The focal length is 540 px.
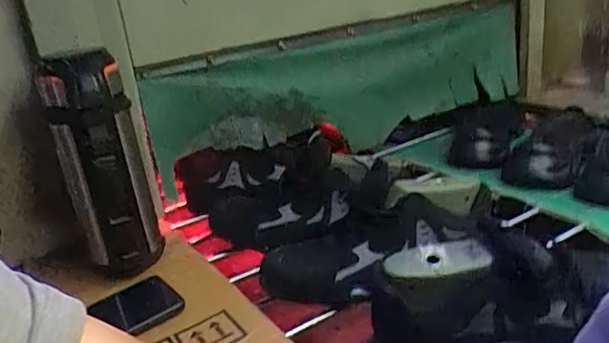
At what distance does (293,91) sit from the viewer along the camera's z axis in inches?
35.55

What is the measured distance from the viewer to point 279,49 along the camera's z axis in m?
0.921

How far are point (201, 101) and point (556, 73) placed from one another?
2.585ft

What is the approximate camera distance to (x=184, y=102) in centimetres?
86.7

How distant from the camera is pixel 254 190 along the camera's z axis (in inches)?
34.54

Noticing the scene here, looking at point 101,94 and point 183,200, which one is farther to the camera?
point 183,200

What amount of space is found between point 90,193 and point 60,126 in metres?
0.082

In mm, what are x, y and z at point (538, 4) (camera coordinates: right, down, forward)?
(395, -283, 909)

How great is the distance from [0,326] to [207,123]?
652mm

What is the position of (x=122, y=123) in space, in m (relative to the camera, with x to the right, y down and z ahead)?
(-0.213, -0.056, 0.629)

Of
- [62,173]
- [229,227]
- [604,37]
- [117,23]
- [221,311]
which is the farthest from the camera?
[604,37]

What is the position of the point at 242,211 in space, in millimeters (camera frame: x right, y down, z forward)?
(-103, 66, 891)

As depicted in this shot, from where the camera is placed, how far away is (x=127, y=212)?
0.612 m

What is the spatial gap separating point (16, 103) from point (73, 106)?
0.114 metres

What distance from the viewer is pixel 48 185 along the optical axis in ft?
2.165

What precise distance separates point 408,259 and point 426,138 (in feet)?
2.335

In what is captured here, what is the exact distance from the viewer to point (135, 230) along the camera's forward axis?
62.5 centimetres

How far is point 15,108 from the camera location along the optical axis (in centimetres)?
64.5

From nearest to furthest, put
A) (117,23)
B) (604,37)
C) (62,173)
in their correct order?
(62,173), (117,23), (604,37)

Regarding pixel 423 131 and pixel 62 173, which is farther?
pixel 423 131

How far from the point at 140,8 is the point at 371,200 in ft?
1.507

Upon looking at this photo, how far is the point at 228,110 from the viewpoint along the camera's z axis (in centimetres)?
87.8

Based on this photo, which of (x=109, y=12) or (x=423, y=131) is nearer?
(x=109, y=12)
